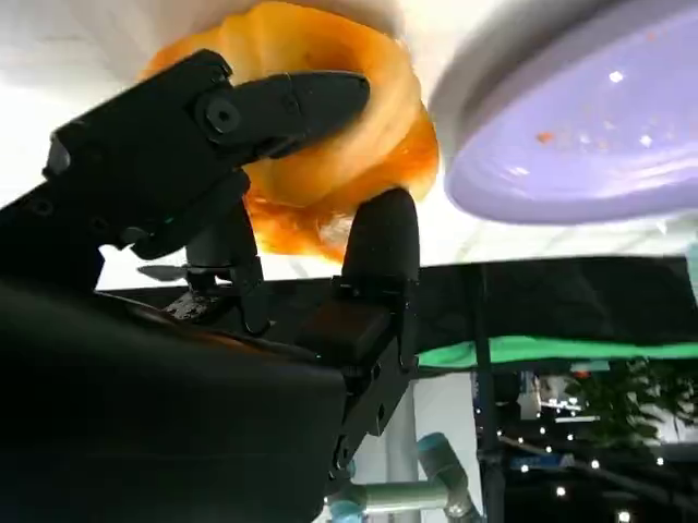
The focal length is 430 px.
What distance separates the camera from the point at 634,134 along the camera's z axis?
20.0 centimetres

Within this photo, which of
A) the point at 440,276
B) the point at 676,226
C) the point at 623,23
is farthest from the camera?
the point at 440,276

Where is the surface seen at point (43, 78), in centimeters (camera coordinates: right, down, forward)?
(-10.7, -6.5, 14.8)

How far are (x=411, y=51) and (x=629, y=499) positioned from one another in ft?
17.512

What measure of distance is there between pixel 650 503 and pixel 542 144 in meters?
5.255

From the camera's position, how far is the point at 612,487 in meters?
4.201

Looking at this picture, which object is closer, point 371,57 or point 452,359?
point 371,57

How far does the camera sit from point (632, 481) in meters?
4.118

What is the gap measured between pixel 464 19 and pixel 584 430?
16.828 ft

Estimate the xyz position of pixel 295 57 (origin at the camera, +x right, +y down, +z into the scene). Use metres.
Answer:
(-0.015, -0.059, 0.120)

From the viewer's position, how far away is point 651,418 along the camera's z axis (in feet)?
11.248

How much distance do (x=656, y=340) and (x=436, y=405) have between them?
1.602 metres

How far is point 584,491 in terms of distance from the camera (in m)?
4.317

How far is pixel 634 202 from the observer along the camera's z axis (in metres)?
0.252

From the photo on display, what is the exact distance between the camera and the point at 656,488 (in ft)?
13.149

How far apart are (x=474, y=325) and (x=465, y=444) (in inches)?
67.94

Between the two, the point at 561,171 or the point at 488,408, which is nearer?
the point at 561,171

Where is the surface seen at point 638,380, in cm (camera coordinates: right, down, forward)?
(239.2, 95.5, 349.9)

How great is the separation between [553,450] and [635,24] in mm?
5288

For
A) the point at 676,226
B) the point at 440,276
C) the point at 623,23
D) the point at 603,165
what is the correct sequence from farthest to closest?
the point at 440,276 > the point at 676,226 > the point at 603,165 > the point at 623,23

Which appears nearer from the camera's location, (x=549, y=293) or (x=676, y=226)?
(x=676, y=226)

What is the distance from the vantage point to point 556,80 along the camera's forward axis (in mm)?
135

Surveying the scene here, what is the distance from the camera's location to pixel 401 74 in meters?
0.126
